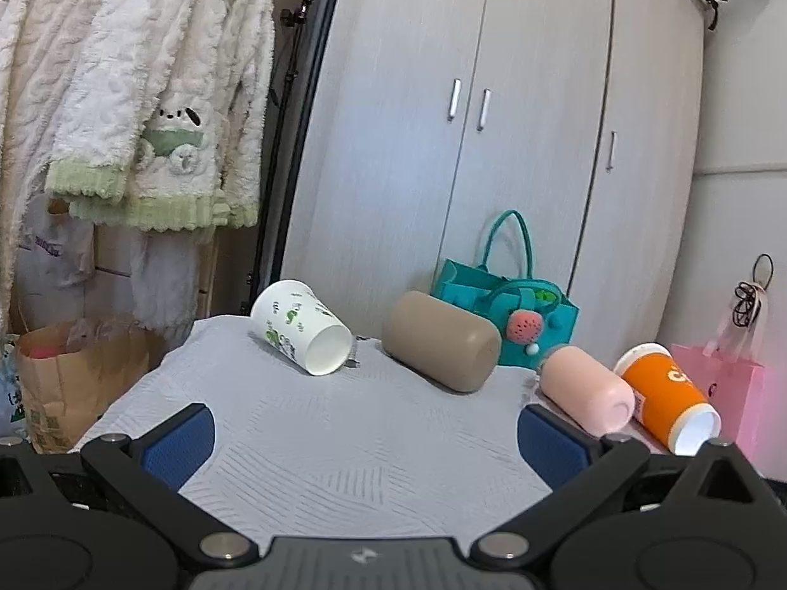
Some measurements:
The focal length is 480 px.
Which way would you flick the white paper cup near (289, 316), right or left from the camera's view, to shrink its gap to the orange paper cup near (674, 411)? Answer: right
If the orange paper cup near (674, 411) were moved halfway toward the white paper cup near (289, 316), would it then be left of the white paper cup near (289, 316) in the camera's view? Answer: no
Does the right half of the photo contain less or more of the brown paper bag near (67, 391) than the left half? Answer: less
